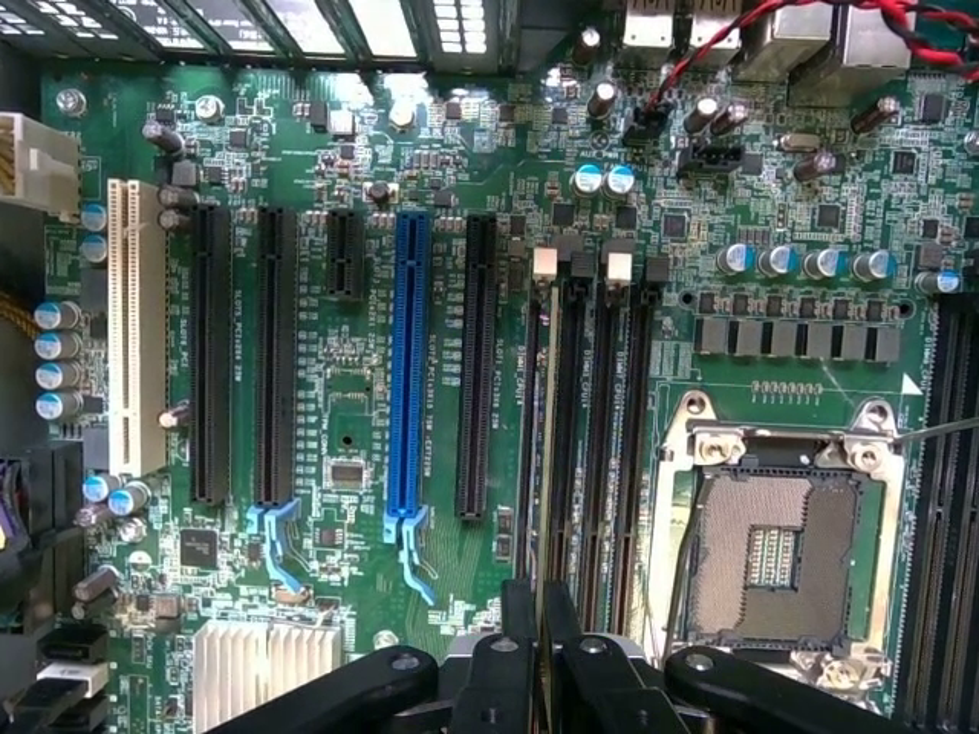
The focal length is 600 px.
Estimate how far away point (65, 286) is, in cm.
18.4
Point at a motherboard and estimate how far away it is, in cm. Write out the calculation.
Pixel: (406, 343)
Edge pixels: (38, 399), (930, 375)
Span in pixels = √((930 − 38)² + (399 − 375)²) = 892 px
True span ≈ 27.2 cm
Depth = focal length × true span / span in pixels = 600 × 27.2 / 892 = 18.3 cm
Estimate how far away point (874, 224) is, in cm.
18.0
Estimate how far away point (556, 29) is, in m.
0.175
